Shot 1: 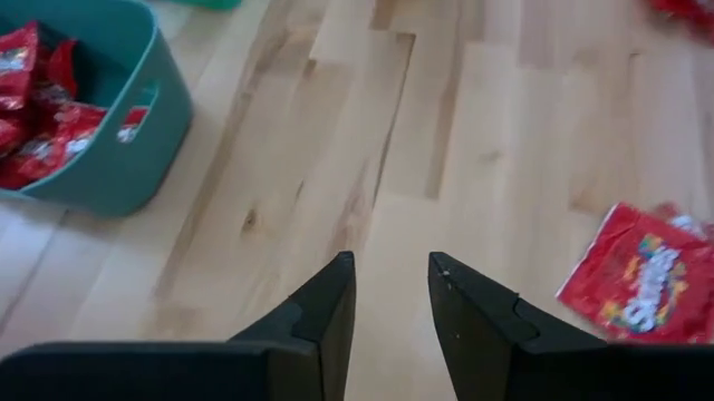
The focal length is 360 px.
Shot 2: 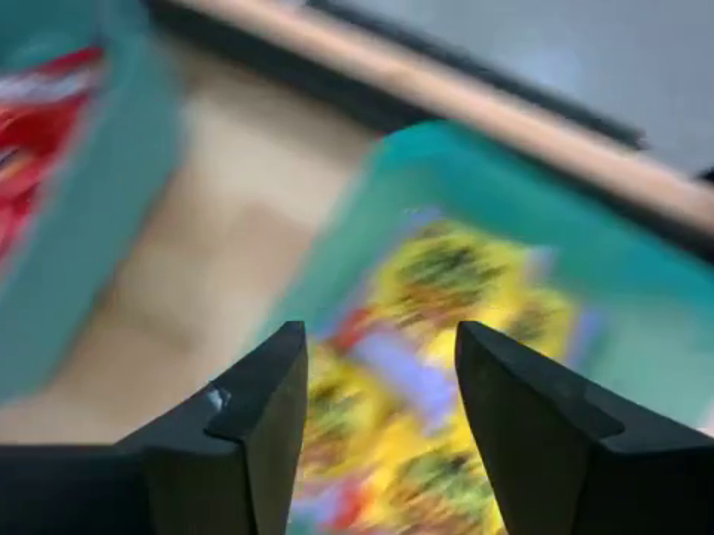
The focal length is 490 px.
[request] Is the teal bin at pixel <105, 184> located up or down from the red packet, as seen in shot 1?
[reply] Down
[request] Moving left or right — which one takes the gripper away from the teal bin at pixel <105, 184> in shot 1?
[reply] Right
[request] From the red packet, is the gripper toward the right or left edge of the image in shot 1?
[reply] Right
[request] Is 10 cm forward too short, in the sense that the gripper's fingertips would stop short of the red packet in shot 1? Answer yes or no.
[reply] Yes
